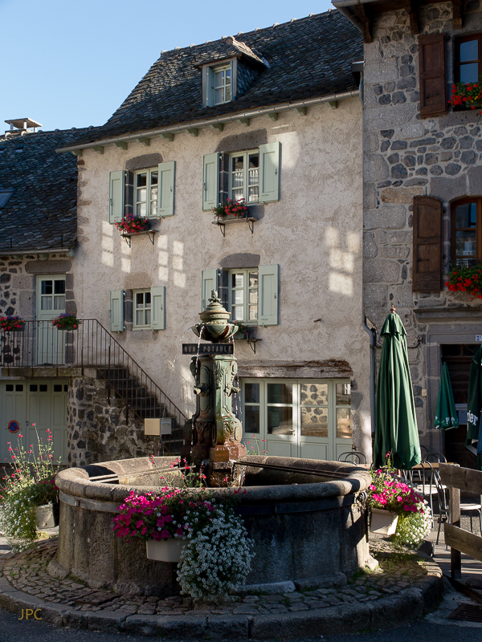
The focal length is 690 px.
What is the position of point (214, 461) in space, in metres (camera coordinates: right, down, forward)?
(-0.27, 1.39, 6.80)

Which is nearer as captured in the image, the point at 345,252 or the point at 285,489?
the point at 285,489

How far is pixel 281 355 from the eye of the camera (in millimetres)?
12422

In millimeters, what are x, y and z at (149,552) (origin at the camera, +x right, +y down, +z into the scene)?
(-679, 1712, 5066)

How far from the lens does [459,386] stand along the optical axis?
1040 centimetres

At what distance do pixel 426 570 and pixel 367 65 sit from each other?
26.6ft

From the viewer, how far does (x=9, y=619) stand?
16.6 feet

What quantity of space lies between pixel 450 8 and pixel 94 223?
8160mm

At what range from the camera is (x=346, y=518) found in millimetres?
5590

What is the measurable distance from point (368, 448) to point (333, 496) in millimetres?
6025

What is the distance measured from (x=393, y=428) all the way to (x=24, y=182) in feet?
44.0

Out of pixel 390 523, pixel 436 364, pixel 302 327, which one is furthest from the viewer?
pixel 302 327

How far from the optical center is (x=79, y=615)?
4.86m

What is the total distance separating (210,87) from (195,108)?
23.2 inches

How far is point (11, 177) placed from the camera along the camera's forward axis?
17766 millimetres

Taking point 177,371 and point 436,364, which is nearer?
point 436,364

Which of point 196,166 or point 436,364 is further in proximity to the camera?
point 196,166

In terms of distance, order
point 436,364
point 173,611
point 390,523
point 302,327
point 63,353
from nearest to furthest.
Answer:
point 173,611 → point 390,523 → point 436,364 → point 302,327 → point 63,353

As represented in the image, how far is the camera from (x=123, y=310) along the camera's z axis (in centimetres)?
1438

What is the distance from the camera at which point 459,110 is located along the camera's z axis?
10.4 metres

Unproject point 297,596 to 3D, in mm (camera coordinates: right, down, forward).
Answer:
(421, 2049, 5094)

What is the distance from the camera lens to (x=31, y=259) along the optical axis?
49.7 ft

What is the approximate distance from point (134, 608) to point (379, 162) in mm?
8020
